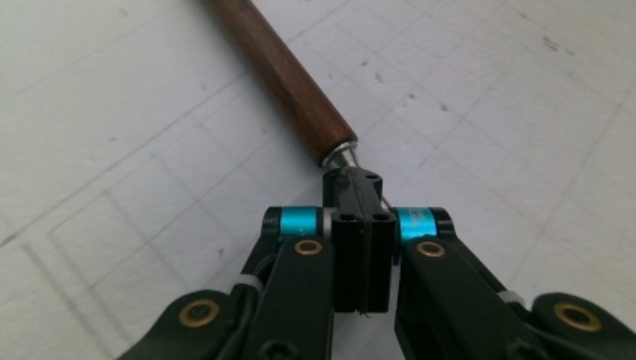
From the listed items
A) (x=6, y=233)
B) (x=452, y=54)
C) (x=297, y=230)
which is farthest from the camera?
(x=452, y=54)

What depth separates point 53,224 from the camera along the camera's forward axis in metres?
0.104

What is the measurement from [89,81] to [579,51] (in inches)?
8.70

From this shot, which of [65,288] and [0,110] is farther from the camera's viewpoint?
[0,110]

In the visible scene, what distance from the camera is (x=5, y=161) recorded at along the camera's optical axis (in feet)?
0.366

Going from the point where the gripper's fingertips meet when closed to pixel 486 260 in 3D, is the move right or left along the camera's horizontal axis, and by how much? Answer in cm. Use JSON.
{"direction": "right", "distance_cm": 4.8}

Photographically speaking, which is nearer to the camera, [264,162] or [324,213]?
[324,213]

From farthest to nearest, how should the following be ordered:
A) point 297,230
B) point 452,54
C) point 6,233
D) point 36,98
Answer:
point 452,54 > point 36,98 > point 6,233 > point 297,230

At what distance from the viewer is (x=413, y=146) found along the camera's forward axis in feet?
0.418

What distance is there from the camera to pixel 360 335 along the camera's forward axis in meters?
0.098

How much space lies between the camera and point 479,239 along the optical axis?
0.114 m

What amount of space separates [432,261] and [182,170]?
0.089 metres

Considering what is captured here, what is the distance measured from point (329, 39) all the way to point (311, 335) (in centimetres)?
13.2

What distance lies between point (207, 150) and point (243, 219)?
0.099 feet

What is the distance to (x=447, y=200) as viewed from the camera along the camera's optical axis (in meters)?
0.119

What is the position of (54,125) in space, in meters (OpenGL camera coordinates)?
(-0.097, 0.020, -0.119)

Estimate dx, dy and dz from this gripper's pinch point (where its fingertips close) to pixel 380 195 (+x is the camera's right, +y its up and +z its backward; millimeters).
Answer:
(8, 3, 22)

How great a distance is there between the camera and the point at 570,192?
125 mm

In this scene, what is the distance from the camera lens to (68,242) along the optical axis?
10.3 cm

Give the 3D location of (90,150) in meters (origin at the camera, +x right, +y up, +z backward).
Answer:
(-0.081, 0.011, -0.116)

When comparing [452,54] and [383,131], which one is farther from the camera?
[452,54]

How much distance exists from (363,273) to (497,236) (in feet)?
0.215

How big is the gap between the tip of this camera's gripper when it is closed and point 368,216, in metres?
0.037

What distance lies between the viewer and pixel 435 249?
0.070 metres

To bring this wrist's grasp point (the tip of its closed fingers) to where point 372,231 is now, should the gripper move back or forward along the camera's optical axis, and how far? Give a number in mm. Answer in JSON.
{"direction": "back", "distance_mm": 39}

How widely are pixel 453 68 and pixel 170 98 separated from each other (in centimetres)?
12.2

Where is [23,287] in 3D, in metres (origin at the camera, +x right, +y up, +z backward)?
(-0.088, -0.032, -0.096)
